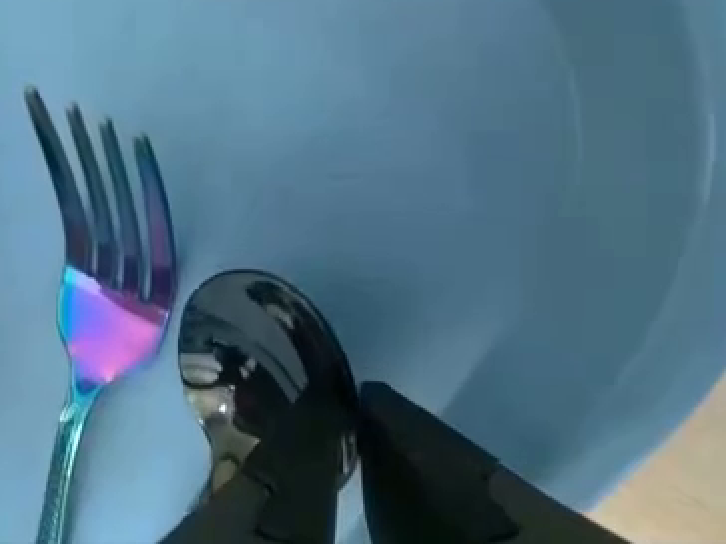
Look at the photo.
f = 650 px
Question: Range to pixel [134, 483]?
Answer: approximately 0.151 m

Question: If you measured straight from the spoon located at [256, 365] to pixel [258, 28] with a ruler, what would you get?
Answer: approximately 0.057 m

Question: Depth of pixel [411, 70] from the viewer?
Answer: approximately 0.099 m

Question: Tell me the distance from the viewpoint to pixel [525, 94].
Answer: approximately 0.097 m

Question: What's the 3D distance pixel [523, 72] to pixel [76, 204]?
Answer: approximately 0.083 m

